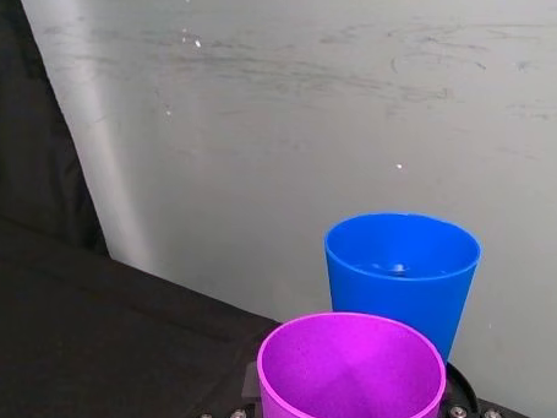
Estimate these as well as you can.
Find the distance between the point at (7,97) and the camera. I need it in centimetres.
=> Around 79.0 cm
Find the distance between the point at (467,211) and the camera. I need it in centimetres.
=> Around 58.5 cm
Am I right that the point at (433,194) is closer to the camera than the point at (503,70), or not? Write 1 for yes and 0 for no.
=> 0
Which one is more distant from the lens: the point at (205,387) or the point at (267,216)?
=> The point at (267,216)
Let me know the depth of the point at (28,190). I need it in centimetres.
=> Around 84.0 cm
